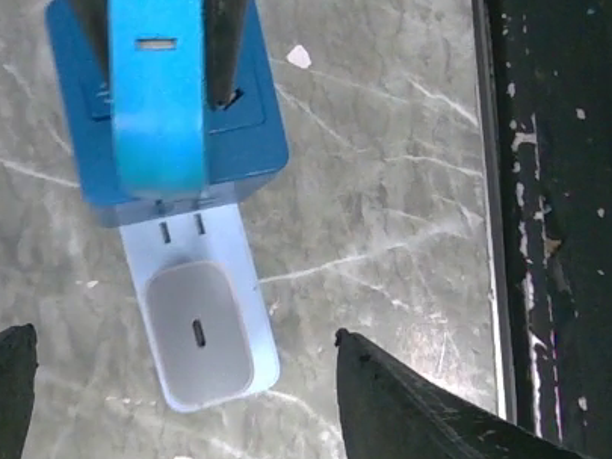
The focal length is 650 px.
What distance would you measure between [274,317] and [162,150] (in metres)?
0.154

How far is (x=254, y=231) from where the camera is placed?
267 millimetres

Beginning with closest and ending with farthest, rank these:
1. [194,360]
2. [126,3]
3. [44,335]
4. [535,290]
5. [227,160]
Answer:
[126,3] → [227,160] → [194,360] → [44,335] → [535,290]

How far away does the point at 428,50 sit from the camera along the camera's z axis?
283 mm

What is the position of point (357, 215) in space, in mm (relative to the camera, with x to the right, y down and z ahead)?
(20, -6, 273)

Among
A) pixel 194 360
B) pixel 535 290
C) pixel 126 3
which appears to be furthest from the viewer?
pixel 535 290

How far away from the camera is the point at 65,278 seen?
25.5cm

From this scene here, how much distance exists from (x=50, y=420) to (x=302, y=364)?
0.105 meters

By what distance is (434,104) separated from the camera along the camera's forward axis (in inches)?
11.07

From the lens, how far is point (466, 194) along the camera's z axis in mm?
280

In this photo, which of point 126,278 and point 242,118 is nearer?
point 242,118

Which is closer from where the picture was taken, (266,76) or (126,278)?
(266,76)

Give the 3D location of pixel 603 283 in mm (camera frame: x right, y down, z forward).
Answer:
(120, 22, 284)

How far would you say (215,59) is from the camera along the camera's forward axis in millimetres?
139

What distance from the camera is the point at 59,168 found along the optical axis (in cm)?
25.8

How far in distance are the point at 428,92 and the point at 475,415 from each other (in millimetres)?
201

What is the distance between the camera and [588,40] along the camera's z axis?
29.0 centimetres

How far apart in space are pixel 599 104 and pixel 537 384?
117 mm

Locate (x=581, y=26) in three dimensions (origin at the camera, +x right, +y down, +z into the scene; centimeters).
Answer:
(11.1, -8.3, 29.0)

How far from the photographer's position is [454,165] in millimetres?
280

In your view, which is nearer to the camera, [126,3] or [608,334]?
[126,3]

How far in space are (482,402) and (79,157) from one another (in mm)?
190

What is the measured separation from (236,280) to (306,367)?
0.179 feet
